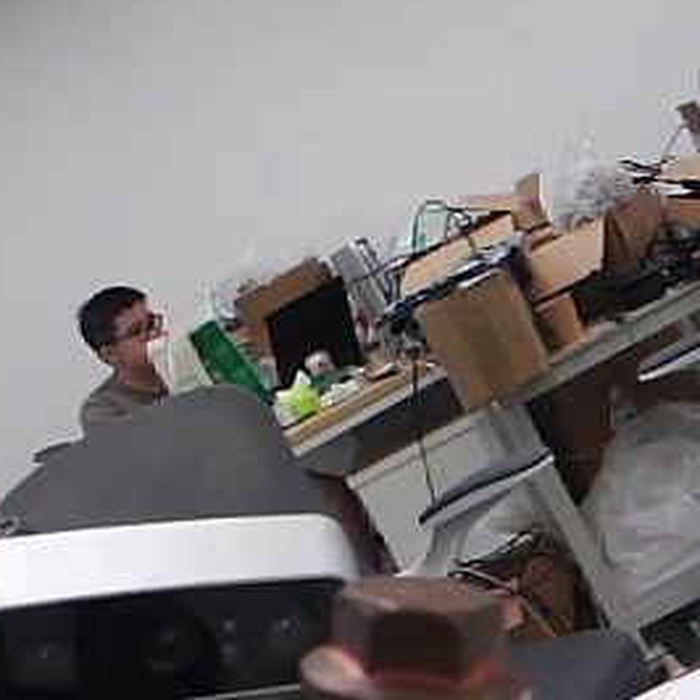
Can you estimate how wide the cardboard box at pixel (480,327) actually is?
About 0.2 m, judging by the image.
